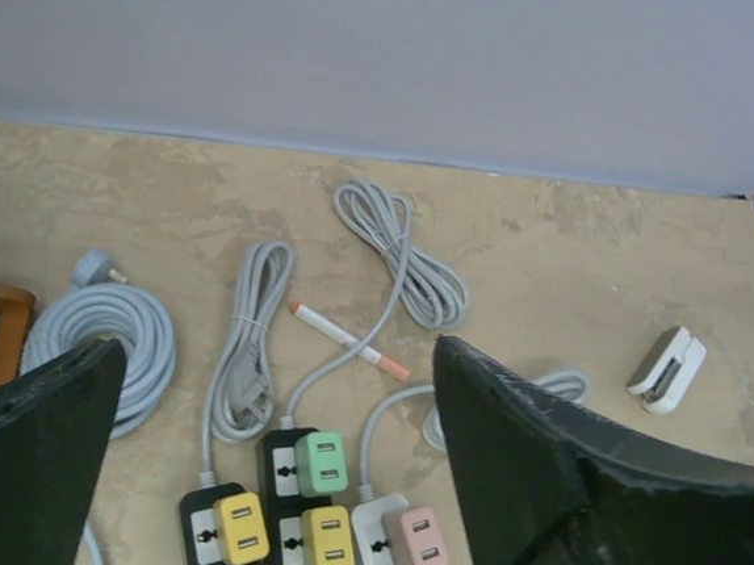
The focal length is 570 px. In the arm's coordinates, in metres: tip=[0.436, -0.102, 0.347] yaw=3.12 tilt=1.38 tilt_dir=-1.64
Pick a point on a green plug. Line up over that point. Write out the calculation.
Green plug: at (322, 463)
Spot straight below the gripper: (185, 502)
Gap right in the image ≈ 0.087 m
Gap up in the image ≈ 0.022 m
Image right, in the arm's axes = (cos(yaw), sin(yaw)) = (cos(3.12), sin(3.12)) = (-1.000, 0.022)
Image up, in the arm's axes = (-sin(yaw), cos(yaw)) = (-0.022, -1.000)
Move = gap right * image right + gap up * image up = 0.087 * (-1.000, 0.022) + 0.022 * (-0.022, -1.000) = (-0.087, -0.020) m
Target = tip + move = (0.436, -0.102) + (-0.087, -0.020) = (0.349, -0.122) m
Distance to move = sqrt((-0.087)^2 + (-0.020)^2) = 0.089 m
Lined up before the move (within 0.02 m)? 0.089 >= 0.02, so no
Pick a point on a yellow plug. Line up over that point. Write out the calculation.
Yellow plug: at (244, 538)
Spot straight below the gripper: (185, 502)
Gap right in the image ≈ 0.036 m
Gap up in the image ≈ -0.025 m
Image right, in the arm's axes = (cos(yaw), sin(yaw)) = (cos(3.12), sin(3.12)) = (-1.000, 0.022)
Image up, in the arm's axes = (-sin(yaw), cos(yaw)) = (-0.022, -1.000)
Move = gap right * image right + gap up * image up = 0.036 * (-1.000, 0.022) + (-0.025) * (-0.022, -1.000) = (-0.035, 0.026) m
Target = tip + move = (0.436, -0.102) + (-0.035, 0.026) = (0.401, -0.076) m
Distance to move = sqrt((-0.035)^2 + 0.026^2) = 0.044 m
Lined up before the move (within 0.02 m)? 0.044 >= 0.02, so no
